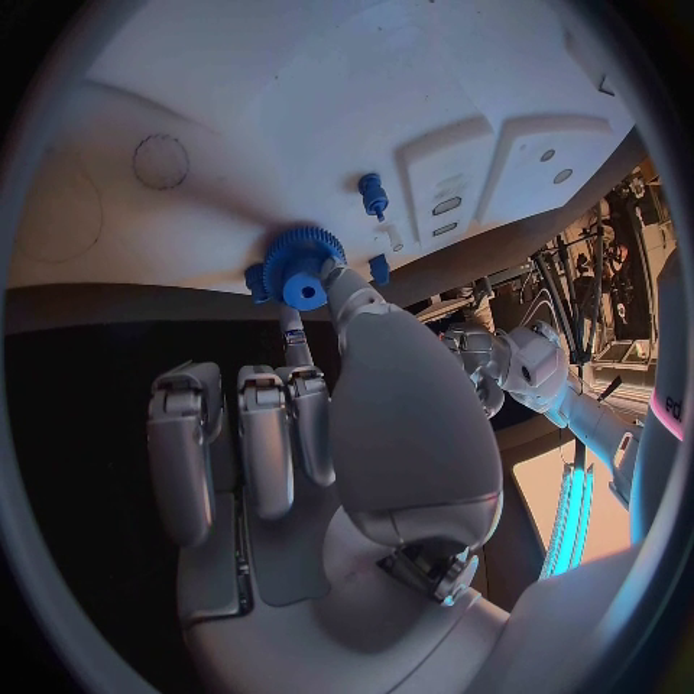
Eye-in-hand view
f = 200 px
camera to the gear near (305, 268) longer than camera to the surface at (292, 201)?
=> Yes.
Estimate how far from the lens the surface at (227, 234) is.
=> 9.5 centimetres.
Report the depth value at the surface at (479, 156).
=> 7.4 centimetres.
How far off is the surface at (250, 232) from whoever took this picture?
=> 10.1 centimetres.
What's the distance to the surface at (352, 203) from the camera position?
=> 10.9 centimetres.
distance from camera to the surface at (171, 269)?
=> 9.5 centimetres.
distance from camera to the surface at (198, 249)?
=> 9.3 centimetres.
